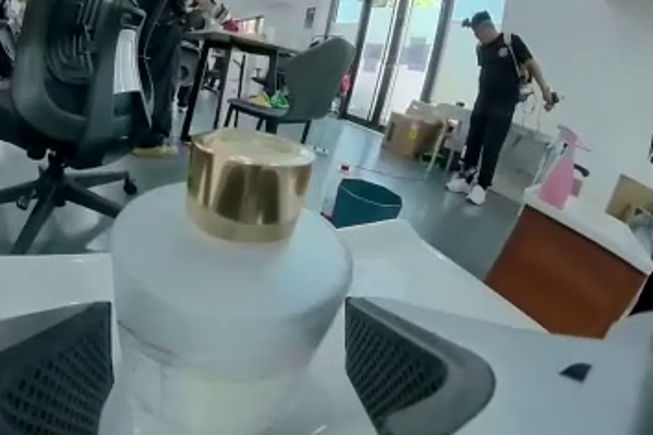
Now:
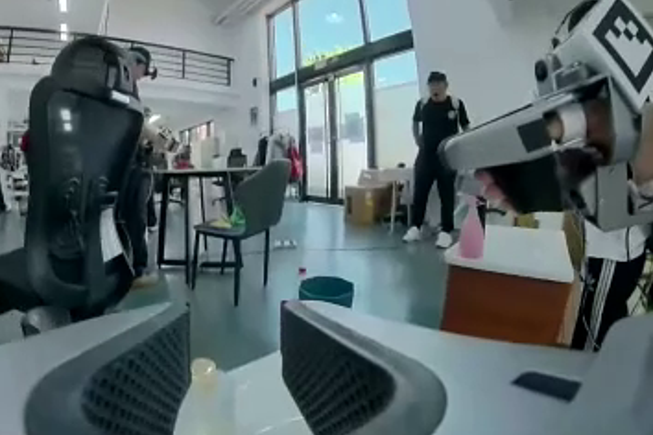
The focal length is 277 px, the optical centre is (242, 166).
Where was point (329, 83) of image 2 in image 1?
[401, 0]
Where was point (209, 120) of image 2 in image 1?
[259, 15]
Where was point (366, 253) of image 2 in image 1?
[398, 182]
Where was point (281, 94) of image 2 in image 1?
[345, 0]
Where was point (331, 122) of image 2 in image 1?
[392, 42]
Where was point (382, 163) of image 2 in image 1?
[437, 98]
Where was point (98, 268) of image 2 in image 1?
[106, 99]
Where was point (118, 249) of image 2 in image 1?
[135, 85]
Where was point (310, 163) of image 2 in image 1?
[359, 80]
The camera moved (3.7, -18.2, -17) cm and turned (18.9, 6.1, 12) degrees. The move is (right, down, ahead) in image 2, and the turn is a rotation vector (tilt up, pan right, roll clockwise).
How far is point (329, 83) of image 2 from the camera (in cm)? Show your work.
Same point in image 1: (401, 0)
Lens distortion: too large to triangulate
Estimated depth ≈ 458.5 cm
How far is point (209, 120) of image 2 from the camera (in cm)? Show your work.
Same point in image 1: (259, 15)
Lens distortion: too large to triangulate
Estimated depth ≈ 660.2 cm
